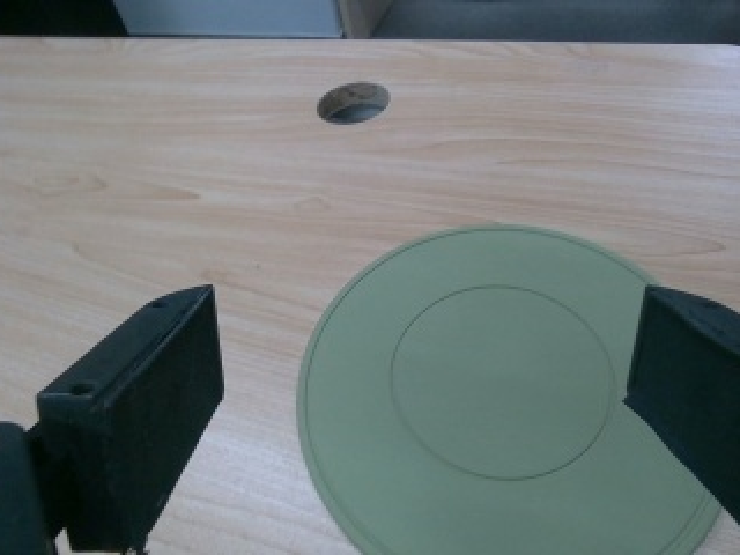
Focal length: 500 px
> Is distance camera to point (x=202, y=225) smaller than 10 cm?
Nope.
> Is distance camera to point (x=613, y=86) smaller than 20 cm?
Nope.
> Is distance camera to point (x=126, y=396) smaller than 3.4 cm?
Nope.
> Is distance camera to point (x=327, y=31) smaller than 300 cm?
Yep.
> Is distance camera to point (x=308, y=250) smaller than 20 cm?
Nope.
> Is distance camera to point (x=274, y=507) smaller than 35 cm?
Yep.
